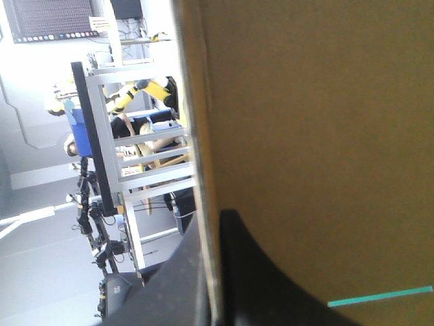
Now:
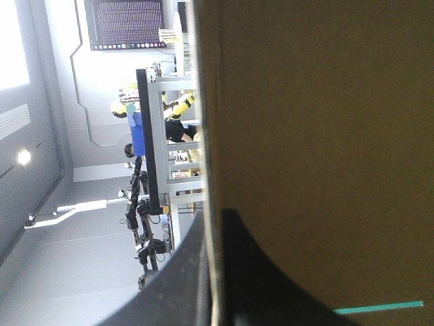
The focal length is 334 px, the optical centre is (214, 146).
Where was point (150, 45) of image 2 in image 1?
[81, 34]
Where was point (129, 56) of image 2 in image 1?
[59, 48]
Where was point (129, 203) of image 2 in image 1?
[80, 207]
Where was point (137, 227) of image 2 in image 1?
[91, 231]
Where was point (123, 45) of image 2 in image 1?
[51, 36]
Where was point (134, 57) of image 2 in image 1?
[65, 49]
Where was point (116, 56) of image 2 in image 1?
[44, 49]
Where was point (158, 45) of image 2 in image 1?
[90, 34]
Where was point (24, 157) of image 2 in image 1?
out of view
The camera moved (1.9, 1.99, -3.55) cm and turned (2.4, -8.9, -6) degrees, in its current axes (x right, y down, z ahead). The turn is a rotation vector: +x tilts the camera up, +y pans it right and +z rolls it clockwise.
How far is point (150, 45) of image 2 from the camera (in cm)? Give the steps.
Match in image 1: (81, 34)
Lens distortion: small
Corrected for the turn = (81, 34) rotated by (-2.4, 8.9, 6) degrees = (150, 44)
Parallax in y = 44 − 45 = -1 px, too small to triangulate
Depth by eye ≈ 589.4 cm
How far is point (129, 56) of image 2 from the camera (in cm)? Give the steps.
Match in image 1: (59, 48)
Lens distortion: small
Corrected for the turn = (59, 48) rotated by (-2.4, 8.9, 6) degrees = (129, 56)
Parallax in x = 129 − 129 = 0 px, too small to triangulate
Depth by eye ≈ 584.4 cm
